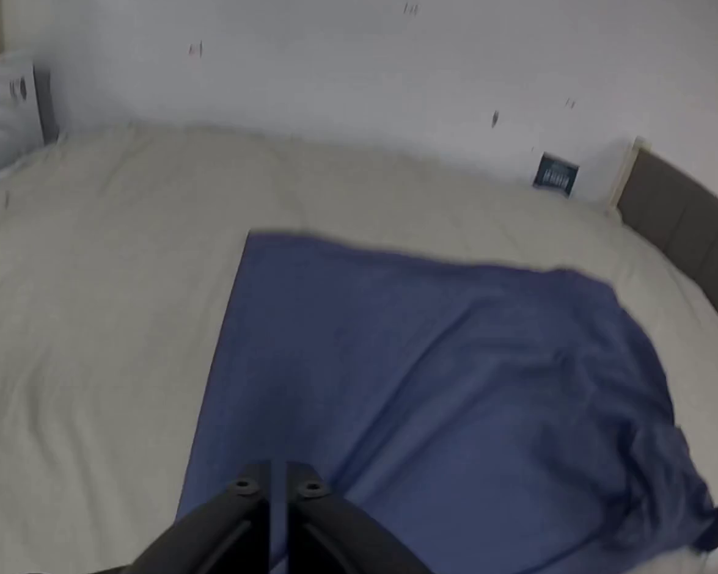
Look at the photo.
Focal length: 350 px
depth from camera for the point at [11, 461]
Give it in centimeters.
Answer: about 14.9 centimeters
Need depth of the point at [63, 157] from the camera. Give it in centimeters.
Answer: about 60.9 centimeters
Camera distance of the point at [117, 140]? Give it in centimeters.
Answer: about 73.2 centimeters
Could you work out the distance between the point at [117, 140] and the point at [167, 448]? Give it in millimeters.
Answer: about 896 millimeters
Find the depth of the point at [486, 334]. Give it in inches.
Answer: about 15.8 inches
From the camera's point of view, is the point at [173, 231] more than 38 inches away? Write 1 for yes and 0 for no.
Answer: 0
